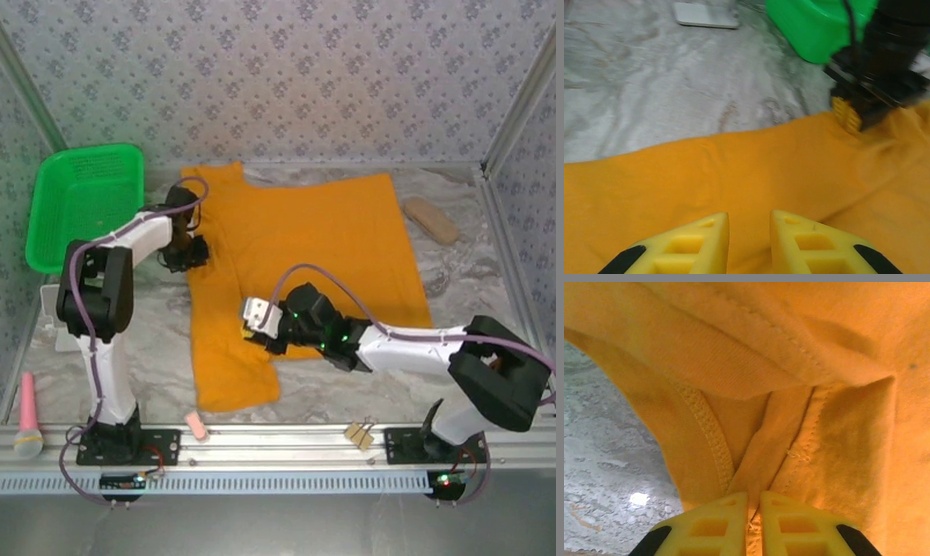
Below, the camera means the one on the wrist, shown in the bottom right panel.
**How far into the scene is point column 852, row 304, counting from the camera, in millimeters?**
About 74 mm.

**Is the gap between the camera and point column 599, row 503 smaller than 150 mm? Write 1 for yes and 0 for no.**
1

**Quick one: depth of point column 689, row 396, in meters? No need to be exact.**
Depth: 0.08 m.

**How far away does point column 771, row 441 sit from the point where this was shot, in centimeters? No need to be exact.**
Its depth is about 9 cm.

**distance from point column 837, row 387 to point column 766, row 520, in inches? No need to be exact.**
Looks like 2 in.

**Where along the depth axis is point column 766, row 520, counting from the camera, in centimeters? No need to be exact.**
Somewhere near 7 cm.

